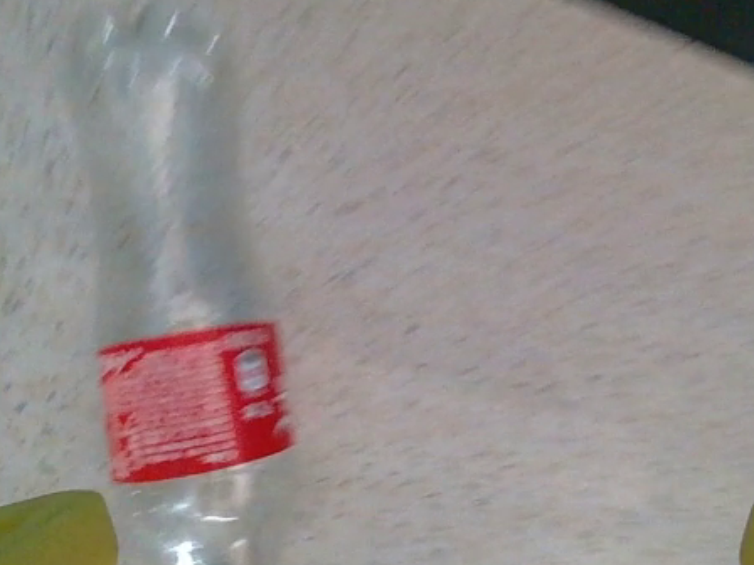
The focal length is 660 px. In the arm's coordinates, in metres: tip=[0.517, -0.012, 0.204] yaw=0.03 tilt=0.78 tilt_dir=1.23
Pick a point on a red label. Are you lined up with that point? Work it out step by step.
Red label: pixel (192, 399)
Where the gripper would land if lowered vertically: (285, 483)
Gap right in the picture ~ -0.033 m
Gap up in the picture ~ 0.027 m
Picture right, in the arm's axes = (cos(yaw), sin(yaw)) = (cos(0.03), sin(0.03)) = (1.000, 0.030)
Picture up, in the arm's axes = (-sin(yaw), cos(yaw)) = (-0.030, 1.000)
Move = gap right * picture right + gap up * picture up = -0.033 * (1.000, 0.030) + 0.027 * (-0.030, 1.000) = (-0.034, 0.026) m
Target = tip + move = (0.517, -0.012) + (-0.034, 0.026) = (0.483, 0.014) m
Distance to move = sqrt((-0.034)**2 + 0.026**2) = 0.043 m
Lined up (within 0.02 m)? 0.043 >= 0.02, so no
